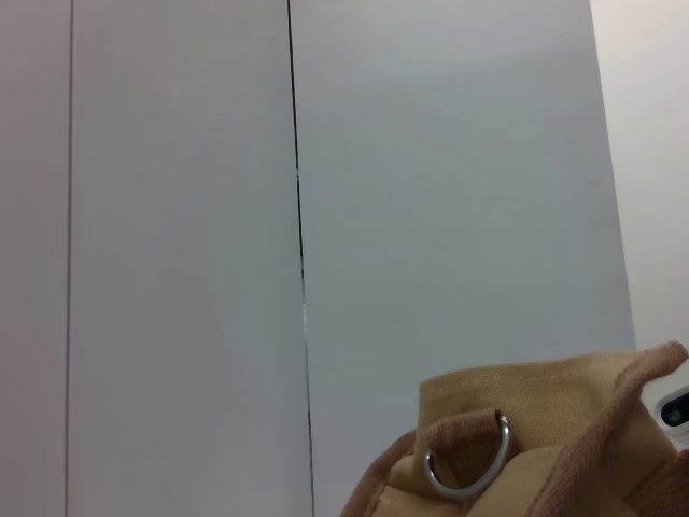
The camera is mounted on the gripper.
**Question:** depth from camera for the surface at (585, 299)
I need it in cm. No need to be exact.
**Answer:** 79 centimeters, roughly.

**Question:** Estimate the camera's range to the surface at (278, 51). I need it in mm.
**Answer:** It's roughly 926 millimeters from the lens.

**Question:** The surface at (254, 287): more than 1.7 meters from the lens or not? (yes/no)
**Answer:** No.

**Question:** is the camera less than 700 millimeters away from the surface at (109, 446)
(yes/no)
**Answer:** Yes.

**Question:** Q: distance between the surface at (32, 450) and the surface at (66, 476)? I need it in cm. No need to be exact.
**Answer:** The distance is about 4 centimeters.

